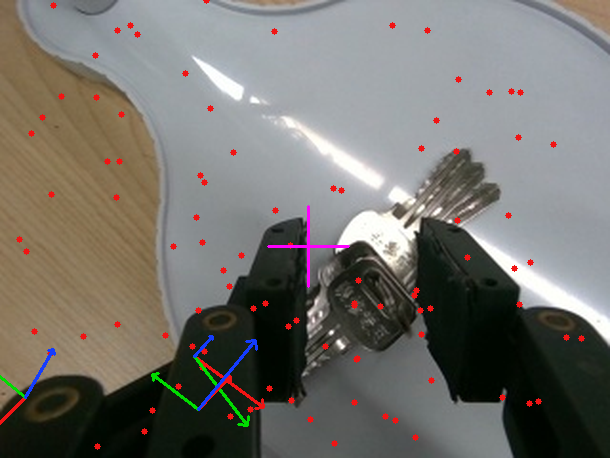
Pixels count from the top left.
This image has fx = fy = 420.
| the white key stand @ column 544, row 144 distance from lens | 0.12 m. |
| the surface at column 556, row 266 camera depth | 0.12 m. |
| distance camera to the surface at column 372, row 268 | 0.10 m. |
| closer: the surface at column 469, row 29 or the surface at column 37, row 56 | The surface at column 469, row 29. |
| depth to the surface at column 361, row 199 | 0.13 m. |
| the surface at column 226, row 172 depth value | 0.14 m. |
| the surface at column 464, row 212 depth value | 0.13 m. |
